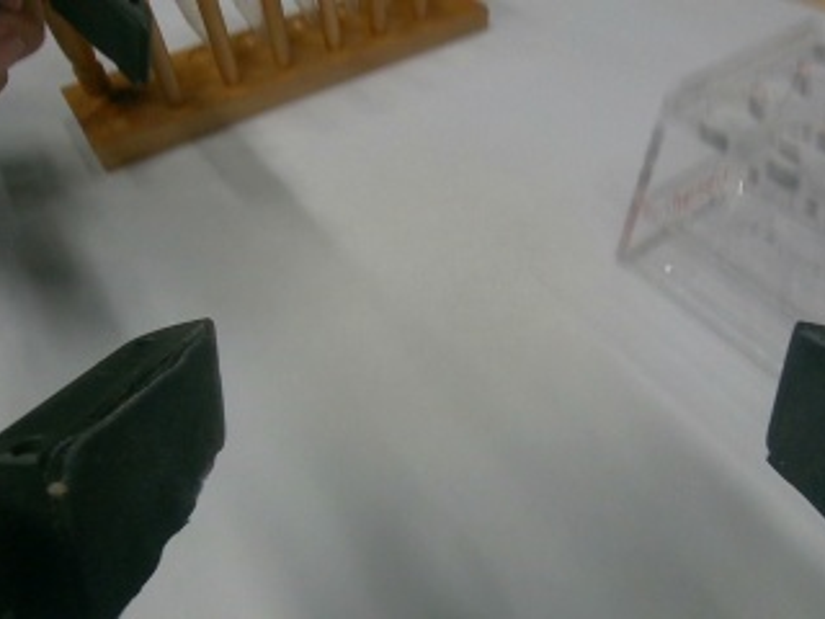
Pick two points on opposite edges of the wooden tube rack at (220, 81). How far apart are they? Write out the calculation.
Physical span: about 20.2 cm
Opposite edges: (70, 103), (437, 46)
Apparent span = sqrt((437 - 70)^2 + (103 - 46)^2) = 371 px
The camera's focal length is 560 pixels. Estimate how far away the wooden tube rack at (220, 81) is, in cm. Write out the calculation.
Distance = focal length * physical span / apparent span = 560 * 20.2 / 371 = 30.5 cm
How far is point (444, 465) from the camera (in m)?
0.174
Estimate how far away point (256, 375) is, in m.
0.196
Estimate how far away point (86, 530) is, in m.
0.056
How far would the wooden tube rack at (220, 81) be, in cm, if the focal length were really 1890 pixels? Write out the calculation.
Distance = focal length * physical span / apparent span = 1890 * 20.2 / 371 = 102.9 cm
